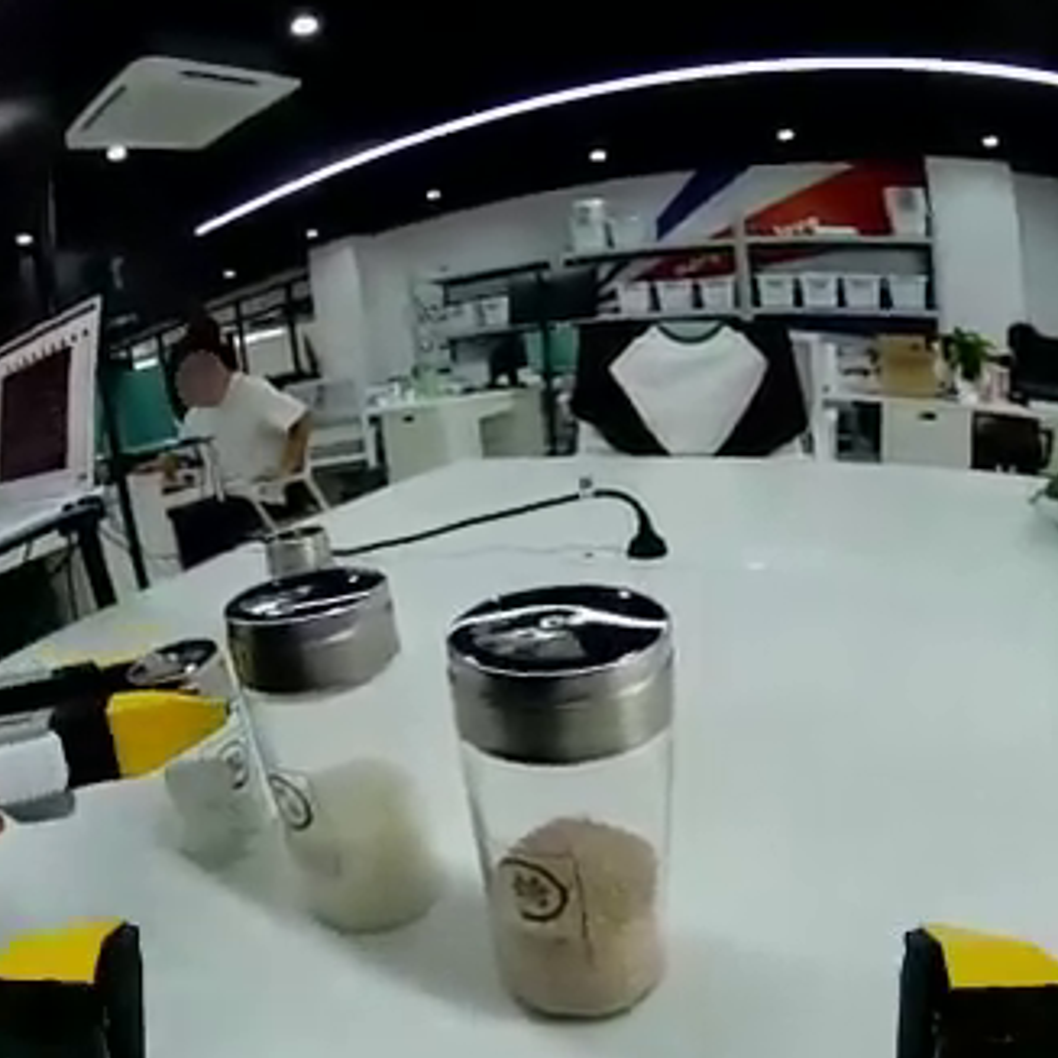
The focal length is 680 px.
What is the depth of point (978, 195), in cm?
331.4
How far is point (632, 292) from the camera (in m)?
4.842
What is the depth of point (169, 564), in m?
2.156
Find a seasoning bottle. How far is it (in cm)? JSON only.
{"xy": [561, 671], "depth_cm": 13.7}
